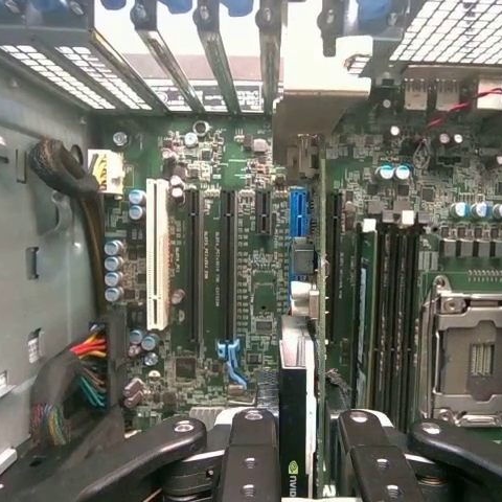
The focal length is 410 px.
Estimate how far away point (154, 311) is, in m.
0.237
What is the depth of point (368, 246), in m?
0.227
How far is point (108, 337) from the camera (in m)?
0.227
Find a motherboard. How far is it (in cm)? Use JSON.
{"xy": [460, 220], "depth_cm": 24.8}
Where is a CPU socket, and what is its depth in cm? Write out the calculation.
Pixel: (483, 337)
Endpoints: (478, 426), (484, 293)
Size in pixels = sqrt((484 - 478)**2 + (426 - 293)**2) = 133 px
Actual size ~ 8.4 cm
Depth = focal length * actual size / size in pixels = 410 * 8.4 / 133 = 25.9 cm
